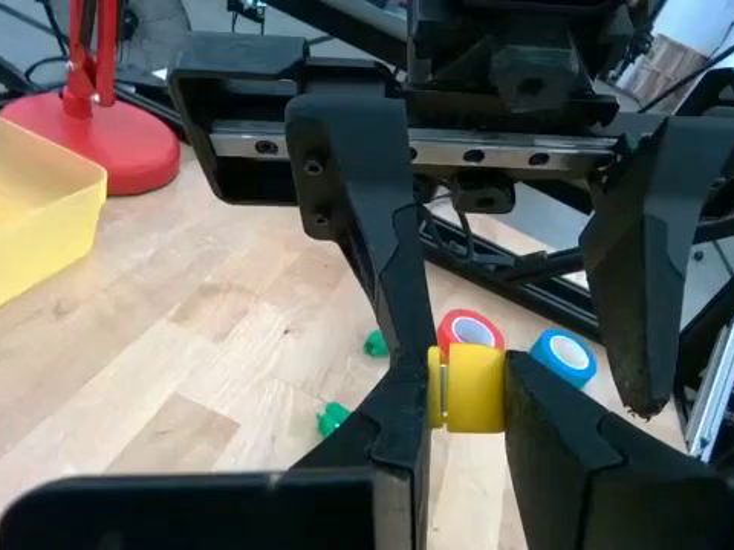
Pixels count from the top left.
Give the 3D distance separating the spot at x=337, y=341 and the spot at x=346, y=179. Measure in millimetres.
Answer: 297 mm
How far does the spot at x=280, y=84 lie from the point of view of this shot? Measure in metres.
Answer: 0.150 m
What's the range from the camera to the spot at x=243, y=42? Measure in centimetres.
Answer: 14.4 cm
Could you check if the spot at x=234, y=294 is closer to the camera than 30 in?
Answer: yes
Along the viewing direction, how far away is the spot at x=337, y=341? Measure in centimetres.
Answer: 41.6 cm
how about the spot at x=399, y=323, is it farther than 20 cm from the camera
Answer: no
